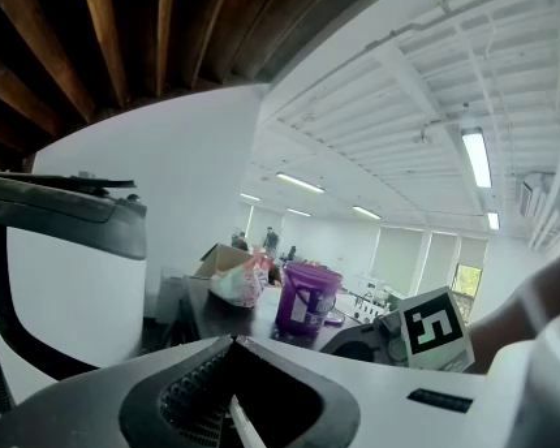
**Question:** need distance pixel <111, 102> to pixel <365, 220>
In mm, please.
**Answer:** roughly 6659 millimeters

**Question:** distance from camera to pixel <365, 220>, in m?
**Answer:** roughly 6.326 meters

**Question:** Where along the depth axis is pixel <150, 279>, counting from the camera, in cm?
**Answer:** roughly 133.3 centimeters

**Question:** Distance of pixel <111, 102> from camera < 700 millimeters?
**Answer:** no

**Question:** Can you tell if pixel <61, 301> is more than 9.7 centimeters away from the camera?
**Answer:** yes

